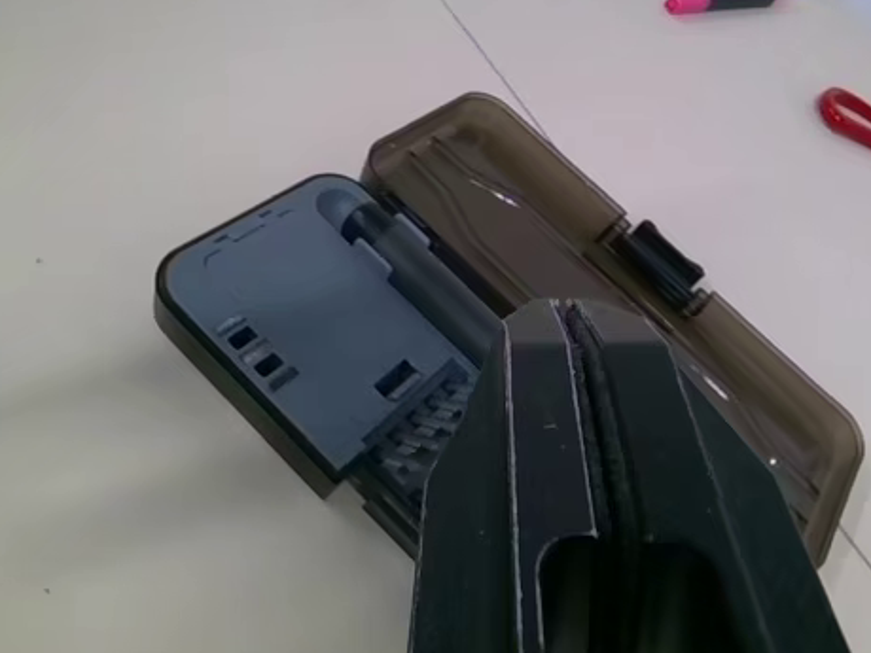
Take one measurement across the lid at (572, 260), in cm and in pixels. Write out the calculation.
Physical span ≈ 20.7 cm
Endpoints: (409, 125), (849, 490)
Apparent span = √((849 - 409)² + (490 - 125)²) = 572 px
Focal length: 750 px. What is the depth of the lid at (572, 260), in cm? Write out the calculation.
Depth = focal length × physical span / apparent span = 750 × 20.7 / 572 = 27.1 cm
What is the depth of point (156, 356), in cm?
20.3
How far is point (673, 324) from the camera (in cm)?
28.9
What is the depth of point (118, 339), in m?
0.20
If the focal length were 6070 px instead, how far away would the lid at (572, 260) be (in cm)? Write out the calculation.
Depth = focal length × physical span / apparent span = 6070 × 20.7 / 572 = 219.7 cm
